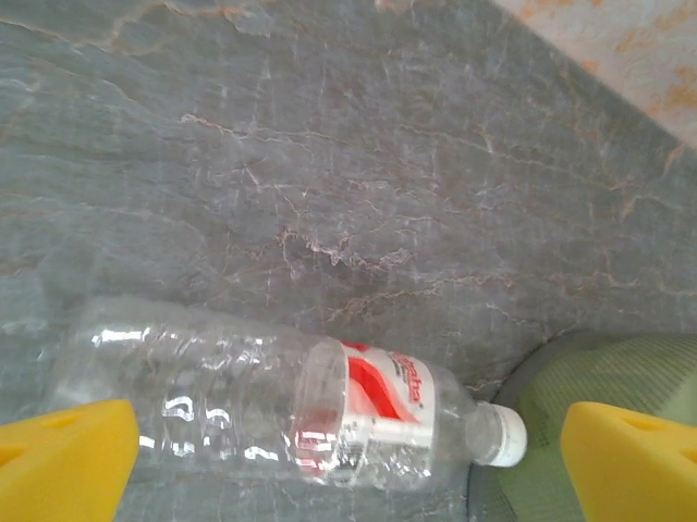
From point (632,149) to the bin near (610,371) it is 21.1 cm.
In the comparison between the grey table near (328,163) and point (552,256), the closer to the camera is the grey table near (328,163).
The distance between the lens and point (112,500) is 8.6 cm.
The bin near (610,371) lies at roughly 22.7 cm from the camera.
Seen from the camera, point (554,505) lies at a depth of 21.4 cm.
